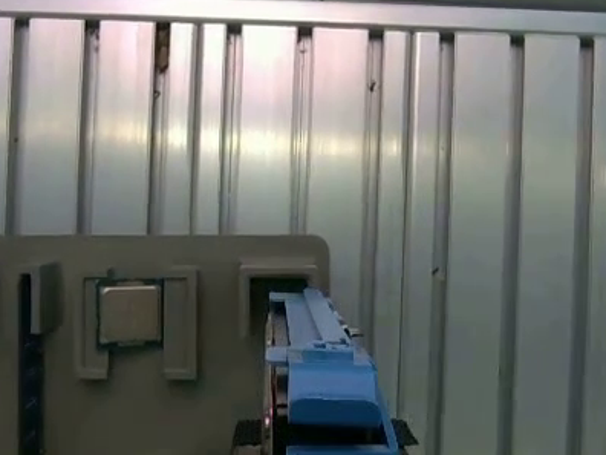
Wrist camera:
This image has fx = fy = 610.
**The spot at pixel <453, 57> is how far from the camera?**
346 mm

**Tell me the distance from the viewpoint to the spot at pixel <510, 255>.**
348 mm

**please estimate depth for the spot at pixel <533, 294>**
345 mm

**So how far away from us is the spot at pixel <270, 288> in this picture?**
323 mm

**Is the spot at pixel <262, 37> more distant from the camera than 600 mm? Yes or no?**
no

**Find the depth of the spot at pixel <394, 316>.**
343 mm

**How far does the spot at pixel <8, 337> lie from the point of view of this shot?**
323 mm

